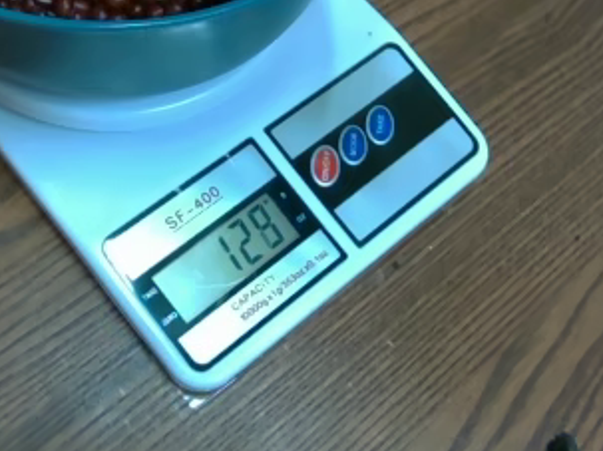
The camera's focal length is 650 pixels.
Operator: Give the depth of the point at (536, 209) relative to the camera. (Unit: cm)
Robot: About 27.4 cm.
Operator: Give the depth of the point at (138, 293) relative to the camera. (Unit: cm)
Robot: About 21.0 cm.
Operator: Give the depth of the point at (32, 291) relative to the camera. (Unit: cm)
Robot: About 22.1 cm.
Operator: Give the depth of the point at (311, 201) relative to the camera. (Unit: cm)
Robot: About 23.6 cm.
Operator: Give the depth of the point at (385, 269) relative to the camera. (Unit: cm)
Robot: About 25.1 cm.
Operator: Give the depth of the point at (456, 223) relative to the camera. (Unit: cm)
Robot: About 26.4 cm.
